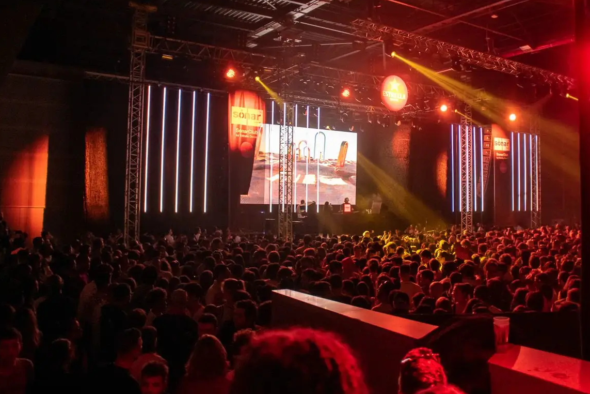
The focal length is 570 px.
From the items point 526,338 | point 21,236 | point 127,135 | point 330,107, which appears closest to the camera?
point 526,338

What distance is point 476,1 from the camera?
43.1ft

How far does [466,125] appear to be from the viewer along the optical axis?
1969 centimetres

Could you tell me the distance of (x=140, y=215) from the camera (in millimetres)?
17237

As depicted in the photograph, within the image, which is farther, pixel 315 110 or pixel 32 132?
pixel 315 110

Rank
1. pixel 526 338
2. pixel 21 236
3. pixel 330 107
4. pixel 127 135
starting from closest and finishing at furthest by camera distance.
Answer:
1. pixel 526 338
2. pixel 21 236
3. pixel 127 135
4. pixel 330 107

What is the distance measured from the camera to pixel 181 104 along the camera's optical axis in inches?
758

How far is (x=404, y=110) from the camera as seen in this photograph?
21.6 m

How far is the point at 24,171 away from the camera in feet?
55.5

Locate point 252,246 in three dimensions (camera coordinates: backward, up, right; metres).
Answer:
(-12.09, -1.02, -0.84)

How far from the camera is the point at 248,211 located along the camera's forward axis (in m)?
20.6

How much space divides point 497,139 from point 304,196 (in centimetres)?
882

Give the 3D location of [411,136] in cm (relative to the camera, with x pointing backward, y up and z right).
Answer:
(-2303, 250, 480)

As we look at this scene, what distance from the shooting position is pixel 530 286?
22.1 ft

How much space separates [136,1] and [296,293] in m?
10.3

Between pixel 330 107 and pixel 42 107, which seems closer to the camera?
pixel 42 107

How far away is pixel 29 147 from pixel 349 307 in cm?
1501

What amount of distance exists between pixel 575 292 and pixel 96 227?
45.6 ft

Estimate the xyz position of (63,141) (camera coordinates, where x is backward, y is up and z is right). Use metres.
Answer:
(-17.45, 1.63, -6.65)

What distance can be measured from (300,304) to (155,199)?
47.6ft

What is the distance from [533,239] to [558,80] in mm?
6949

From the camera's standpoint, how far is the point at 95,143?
17.2 m

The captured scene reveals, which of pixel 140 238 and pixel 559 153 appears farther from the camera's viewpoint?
pixel 559 153
